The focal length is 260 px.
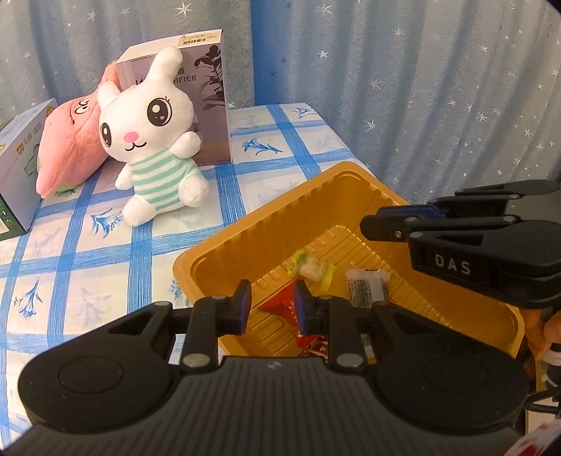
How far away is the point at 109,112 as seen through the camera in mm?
232

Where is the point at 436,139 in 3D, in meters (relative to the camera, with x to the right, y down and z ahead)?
(0.453, -0.228, 0.599)

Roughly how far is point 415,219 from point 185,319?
13.5 centimetres

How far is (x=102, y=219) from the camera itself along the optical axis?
305 millimetres

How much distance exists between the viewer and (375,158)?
636 millimetres

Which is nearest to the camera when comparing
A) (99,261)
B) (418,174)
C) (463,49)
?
(99,261)

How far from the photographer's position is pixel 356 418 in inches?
1.58

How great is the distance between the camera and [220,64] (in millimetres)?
268

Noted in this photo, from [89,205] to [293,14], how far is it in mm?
500

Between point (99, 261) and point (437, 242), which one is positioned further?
point (99, 261)

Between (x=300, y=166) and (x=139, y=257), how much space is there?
0.25 meters

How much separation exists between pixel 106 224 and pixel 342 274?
303 millimetres

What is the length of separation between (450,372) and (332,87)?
57.0 centimetres

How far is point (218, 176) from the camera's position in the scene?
1.185 feet

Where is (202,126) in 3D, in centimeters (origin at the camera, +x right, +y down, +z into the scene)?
(-9.5, -12.8, 32.8)

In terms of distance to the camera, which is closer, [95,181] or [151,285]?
[151,285]

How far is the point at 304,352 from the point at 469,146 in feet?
2.50

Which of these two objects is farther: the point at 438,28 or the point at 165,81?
the point at 438,28

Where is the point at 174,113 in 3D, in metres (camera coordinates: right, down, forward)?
(-0.103, -0.113, 0.243)

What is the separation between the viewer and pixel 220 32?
0.878ft

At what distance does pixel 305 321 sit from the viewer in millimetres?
96

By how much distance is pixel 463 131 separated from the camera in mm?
566

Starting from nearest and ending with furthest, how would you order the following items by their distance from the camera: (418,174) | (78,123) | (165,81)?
1. (165,81)
2. (78,123)
3. (418,174)
